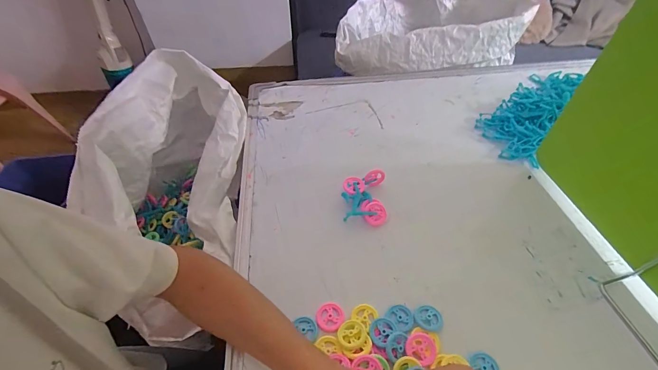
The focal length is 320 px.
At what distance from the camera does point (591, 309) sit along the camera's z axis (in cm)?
34.8

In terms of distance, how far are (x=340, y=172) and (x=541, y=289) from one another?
28.5 centimetres

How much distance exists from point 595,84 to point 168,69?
57.7 cm

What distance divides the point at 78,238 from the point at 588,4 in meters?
1.55

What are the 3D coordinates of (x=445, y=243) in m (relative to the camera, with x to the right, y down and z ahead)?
(0.145, 0.073, 0.398)

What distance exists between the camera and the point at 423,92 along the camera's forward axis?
1.976ft

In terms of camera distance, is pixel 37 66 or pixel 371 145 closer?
pixel 371 145

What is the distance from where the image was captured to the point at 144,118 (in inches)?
17.66

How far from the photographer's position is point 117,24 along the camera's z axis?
111.7 cm

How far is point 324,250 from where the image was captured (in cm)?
41.1

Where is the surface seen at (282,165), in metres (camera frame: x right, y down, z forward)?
(-0.072, -0.030, 0.496)

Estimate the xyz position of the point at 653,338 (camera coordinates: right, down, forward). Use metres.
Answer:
(0.334, 0.159, 0.330)

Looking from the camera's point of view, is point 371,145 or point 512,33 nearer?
point 371,145

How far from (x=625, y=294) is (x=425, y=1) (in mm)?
707

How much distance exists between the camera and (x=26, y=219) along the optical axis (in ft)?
0.73

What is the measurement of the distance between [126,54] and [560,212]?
4.531ft

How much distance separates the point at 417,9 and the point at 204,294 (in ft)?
2.58

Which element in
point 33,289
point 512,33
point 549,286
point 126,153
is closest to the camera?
point 33,289

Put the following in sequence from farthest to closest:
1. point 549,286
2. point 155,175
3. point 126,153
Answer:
point 155,175 → point 126,153 → point 549,286

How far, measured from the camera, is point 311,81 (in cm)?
63.8

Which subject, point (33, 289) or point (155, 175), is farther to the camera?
point (155, 175)

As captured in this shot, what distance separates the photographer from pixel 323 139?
53.5cm

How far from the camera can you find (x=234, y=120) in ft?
1.72
